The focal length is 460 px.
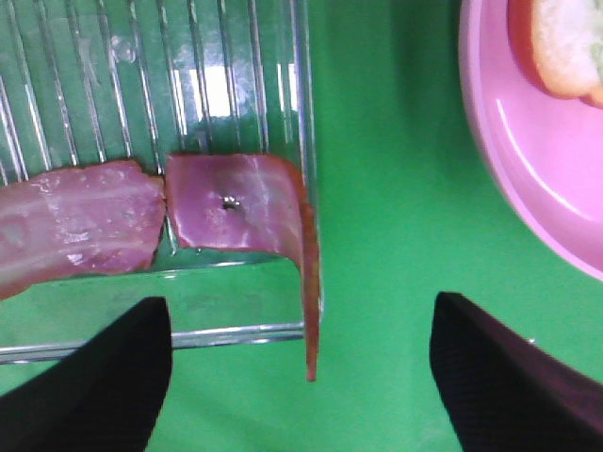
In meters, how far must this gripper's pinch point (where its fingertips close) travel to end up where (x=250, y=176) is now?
0.082

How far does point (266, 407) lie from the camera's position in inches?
9.18

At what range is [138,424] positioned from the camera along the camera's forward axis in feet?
0.324

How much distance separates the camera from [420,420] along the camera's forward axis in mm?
241

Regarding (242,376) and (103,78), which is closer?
(103,78)

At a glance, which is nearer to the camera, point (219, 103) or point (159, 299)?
point (159, 299)

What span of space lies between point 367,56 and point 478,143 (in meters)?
0.054

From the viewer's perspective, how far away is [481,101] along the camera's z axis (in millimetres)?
156

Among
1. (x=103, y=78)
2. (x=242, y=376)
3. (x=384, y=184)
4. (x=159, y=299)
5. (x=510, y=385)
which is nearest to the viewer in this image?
(x=510, y=385)

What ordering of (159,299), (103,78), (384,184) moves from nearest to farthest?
(159,299) → (103,78) → (384,184)

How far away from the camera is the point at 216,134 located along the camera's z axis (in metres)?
0.189

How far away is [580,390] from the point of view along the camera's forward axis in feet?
0.246

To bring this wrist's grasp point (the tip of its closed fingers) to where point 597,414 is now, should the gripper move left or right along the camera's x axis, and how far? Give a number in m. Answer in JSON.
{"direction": "right", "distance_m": 0.043}

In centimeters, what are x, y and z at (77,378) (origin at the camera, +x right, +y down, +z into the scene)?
(-3.8, 2.9, 8.0)

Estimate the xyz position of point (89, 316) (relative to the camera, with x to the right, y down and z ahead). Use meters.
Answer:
(-0.094, 0.050, 0.211)

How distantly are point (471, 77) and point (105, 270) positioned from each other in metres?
0.162

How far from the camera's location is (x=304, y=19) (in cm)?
17.8

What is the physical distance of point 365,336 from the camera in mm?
224

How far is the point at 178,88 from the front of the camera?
18.3 centimetres

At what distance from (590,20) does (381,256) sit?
0.387 ft

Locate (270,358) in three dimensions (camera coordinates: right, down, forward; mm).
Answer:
(-14, 74, 225)

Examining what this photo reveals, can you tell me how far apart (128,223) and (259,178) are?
58mm

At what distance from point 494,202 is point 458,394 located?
0.396 feet

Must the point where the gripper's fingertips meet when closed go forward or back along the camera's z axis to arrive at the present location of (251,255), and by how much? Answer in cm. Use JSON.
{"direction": "forward", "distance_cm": 8.5}

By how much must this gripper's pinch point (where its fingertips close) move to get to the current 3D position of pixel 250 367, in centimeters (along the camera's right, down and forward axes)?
(-2.4, 4.7, 10.5)

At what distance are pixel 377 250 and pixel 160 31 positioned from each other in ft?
0.418

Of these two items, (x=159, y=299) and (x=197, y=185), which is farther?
(x=197, y=185)
